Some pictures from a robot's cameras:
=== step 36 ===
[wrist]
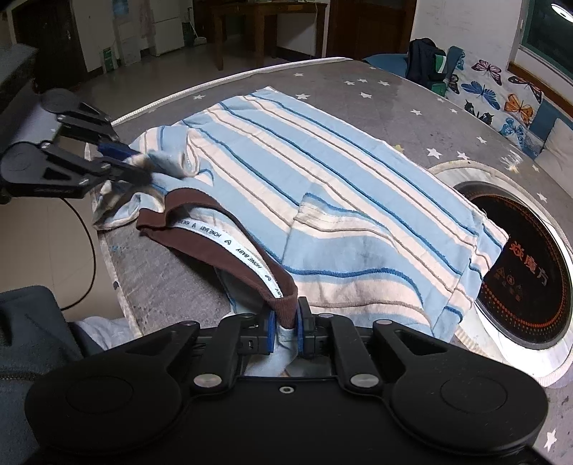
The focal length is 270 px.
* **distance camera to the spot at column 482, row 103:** 43.7 inches
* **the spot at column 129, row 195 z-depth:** 9.4 inches
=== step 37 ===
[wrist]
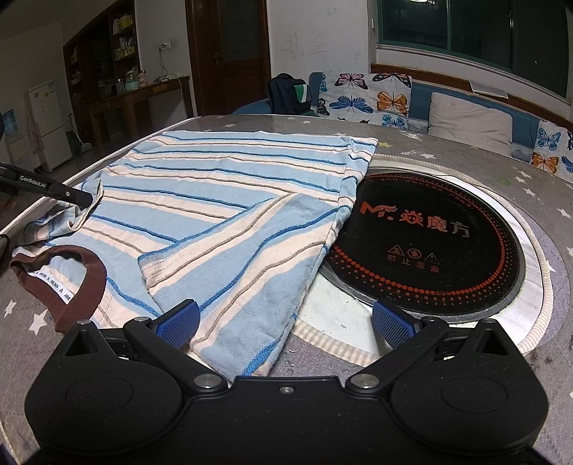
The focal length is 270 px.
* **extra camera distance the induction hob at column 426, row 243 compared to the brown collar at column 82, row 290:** 2.2 inches
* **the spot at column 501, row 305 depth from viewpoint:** 5.7 inches
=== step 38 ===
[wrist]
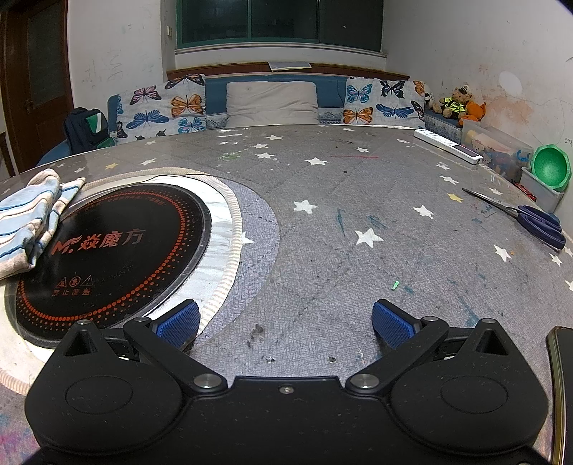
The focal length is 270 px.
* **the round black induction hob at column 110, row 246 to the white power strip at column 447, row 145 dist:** 21.9 inches
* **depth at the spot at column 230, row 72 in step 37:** 88.5 inches
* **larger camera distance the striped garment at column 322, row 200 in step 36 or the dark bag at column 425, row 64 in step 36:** the dark bag
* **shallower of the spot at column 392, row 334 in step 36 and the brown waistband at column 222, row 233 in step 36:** the spot at column 392, row 334 in step 36
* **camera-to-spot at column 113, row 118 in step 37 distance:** 119.6 inches
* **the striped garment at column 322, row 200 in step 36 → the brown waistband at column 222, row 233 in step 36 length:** 4.0 inches
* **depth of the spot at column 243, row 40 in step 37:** 78.3 inches
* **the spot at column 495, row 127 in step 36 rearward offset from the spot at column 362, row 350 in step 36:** 40.4 inches
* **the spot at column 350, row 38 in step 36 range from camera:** 81.5 inches
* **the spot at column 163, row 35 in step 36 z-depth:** 114.9 inches
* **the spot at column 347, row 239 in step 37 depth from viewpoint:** 8.4 inches
